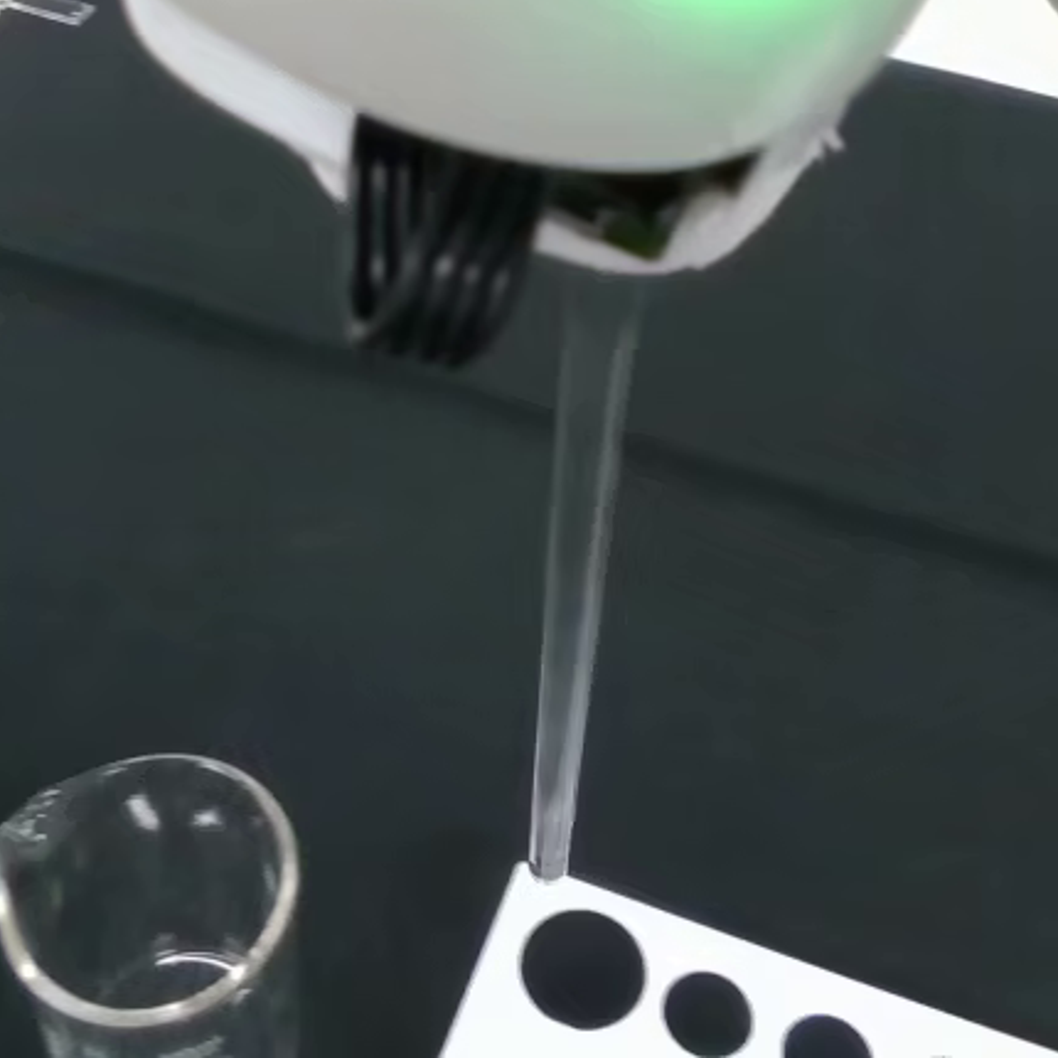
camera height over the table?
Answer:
42.4 centimeters
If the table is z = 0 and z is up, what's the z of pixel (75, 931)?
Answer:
5.0 centimeters
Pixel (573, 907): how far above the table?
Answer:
8.5 centimeters
